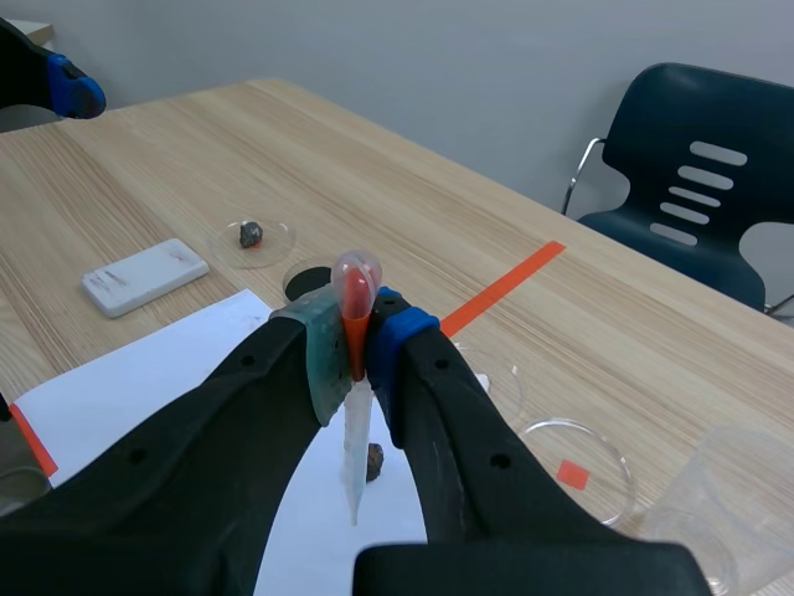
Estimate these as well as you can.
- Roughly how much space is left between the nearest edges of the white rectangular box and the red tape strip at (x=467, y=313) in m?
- 0.24 m
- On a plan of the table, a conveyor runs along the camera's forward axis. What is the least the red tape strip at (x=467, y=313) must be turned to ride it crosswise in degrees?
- 45 deg
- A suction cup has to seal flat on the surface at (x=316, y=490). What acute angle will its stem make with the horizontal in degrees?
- 90 deg
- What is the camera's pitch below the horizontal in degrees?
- 42 deg
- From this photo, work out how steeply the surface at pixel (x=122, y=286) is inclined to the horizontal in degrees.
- 2 deg
